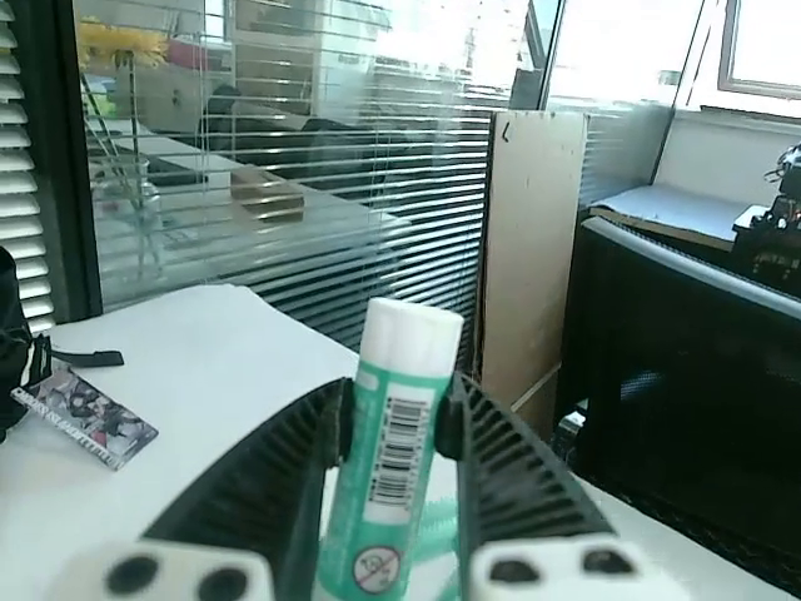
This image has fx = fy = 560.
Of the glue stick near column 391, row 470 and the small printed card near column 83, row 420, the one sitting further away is the small printed card.
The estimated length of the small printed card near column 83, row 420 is 97 mm.
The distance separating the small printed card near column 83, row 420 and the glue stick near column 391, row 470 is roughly 408 mm.
